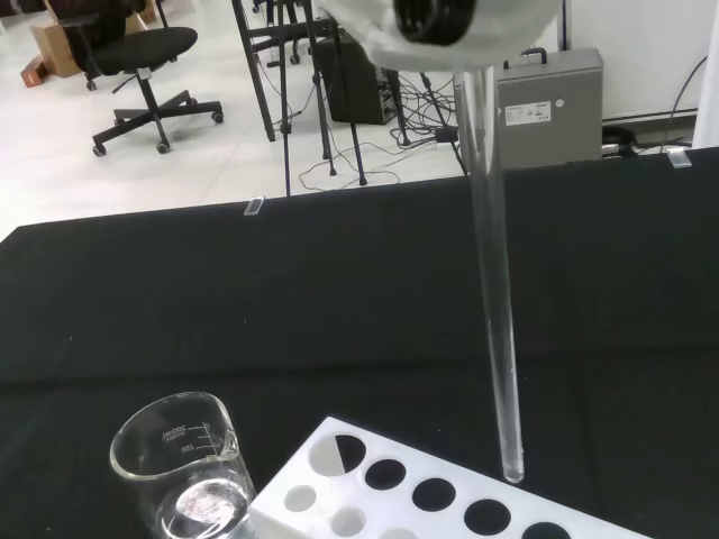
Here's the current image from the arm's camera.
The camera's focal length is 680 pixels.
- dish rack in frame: no
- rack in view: yes
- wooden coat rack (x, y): not in the image
